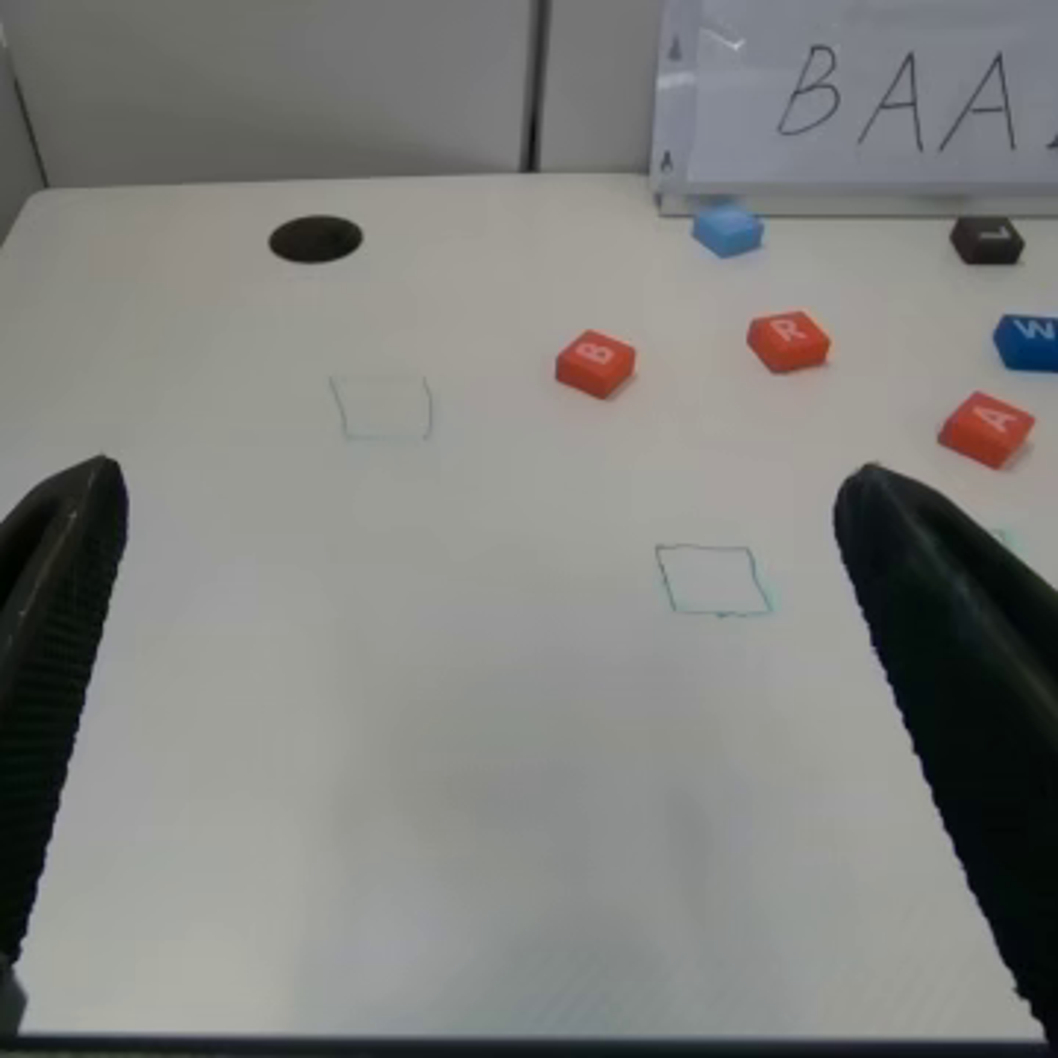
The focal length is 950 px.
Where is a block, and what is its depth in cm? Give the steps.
Pixel: (786, 339)
Edges: (752, 349), (824, 333)
Size in pixels = sqrt((824 - 752)^2 + (349 - 333)^2) = 74 px
Physical size: about 3.6 cm
Depth = focal length * physical size / size in pixels = 950 * 3.6 / 74 = 46.2 cm
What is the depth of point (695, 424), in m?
0.461
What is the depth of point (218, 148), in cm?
65.5
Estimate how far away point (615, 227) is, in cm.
58.9
